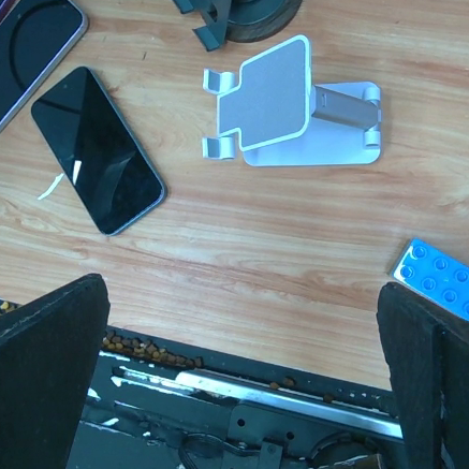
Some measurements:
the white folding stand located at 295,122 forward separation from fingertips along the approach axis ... 15 cm
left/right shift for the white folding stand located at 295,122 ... Right 3 cm
